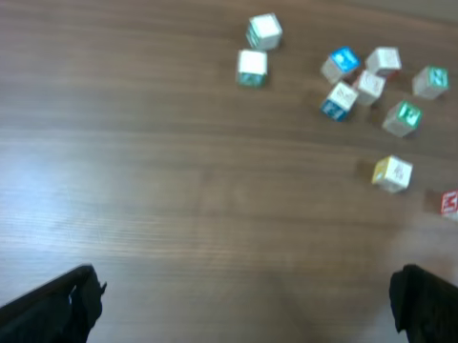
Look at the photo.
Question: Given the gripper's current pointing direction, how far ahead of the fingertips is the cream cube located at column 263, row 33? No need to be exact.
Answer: 36 cm

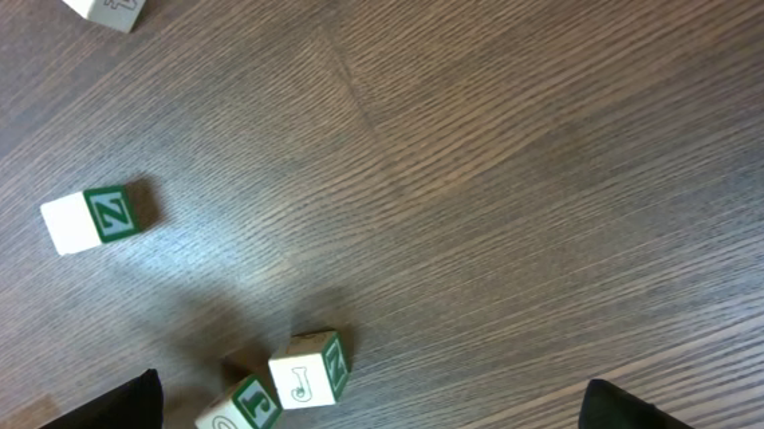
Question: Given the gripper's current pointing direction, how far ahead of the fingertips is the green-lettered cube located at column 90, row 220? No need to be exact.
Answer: 14 cm

